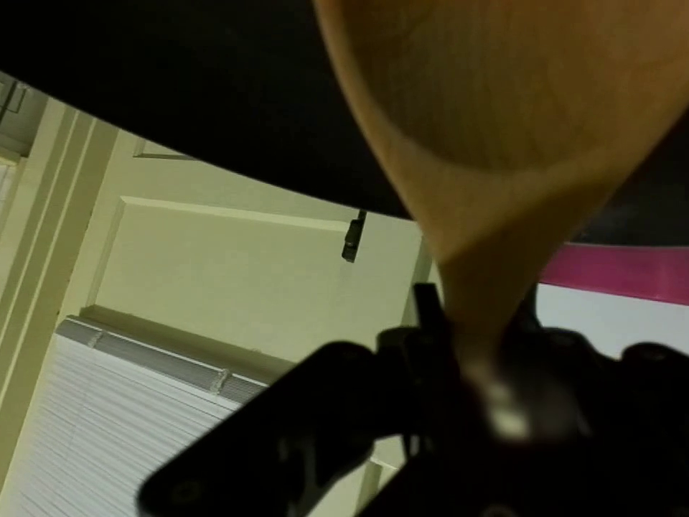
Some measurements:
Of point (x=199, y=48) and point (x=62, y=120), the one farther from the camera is point (x=62, y=120).
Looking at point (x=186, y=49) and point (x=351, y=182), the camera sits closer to point (x=186, y=49).
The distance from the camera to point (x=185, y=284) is 105.2 centimeters.
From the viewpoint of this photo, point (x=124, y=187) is 123.8 centimeters away.
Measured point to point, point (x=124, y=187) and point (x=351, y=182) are 111.7 centimeters apart.
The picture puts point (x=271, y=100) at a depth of 22.3 centimeters.
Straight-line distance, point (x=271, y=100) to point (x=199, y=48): 3.6 centimeters.
